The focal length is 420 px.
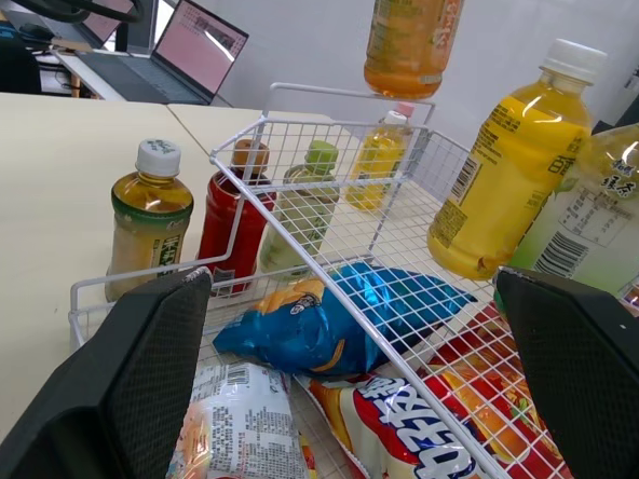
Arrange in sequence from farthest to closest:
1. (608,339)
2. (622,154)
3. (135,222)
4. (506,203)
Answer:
(135,222) > (506,203) > (622,154) > (608,339)

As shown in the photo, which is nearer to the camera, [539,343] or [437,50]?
[539,343]

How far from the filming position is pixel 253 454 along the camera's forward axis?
24.7 cm

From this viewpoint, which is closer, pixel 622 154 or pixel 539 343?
pixel 539 343

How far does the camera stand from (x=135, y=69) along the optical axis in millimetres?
1183

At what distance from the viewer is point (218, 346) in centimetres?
35.3

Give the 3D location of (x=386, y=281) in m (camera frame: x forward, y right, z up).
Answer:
(0.335, 0.054, -0.033)

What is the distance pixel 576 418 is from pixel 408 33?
0.857ft

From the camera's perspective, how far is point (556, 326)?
0.078m

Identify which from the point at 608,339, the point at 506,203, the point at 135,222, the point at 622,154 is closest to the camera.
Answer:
the point at 608,339

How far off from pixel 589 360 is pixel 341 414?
247 millimetres

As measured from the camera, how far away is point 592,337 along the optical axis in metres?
0.068

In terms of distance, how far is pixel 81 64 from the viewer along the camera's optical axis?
3.617 feet

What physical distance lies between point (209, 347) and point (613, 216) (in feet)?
0.990

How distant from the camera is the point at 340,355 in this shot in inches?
11.52

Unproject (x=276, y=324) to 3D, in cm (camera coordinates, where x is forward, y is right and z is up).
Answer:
(29.4, -3.0, -5.9)

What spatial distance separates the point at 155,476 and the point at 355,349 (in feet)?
0.793

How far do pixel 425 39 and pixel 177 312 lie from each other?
26.2 centimetres

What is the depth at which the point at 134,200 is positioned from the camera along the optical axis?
30.4 cm

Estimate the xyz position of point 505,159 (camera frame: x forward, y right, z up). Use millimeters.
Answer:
(241, 108, 46)

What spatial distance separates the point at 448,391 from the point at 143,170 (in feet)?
0.842

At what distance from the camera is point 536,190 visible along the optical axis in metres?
0.242

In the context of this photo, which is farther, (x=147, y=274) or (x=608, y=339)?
(x=147, y=274)
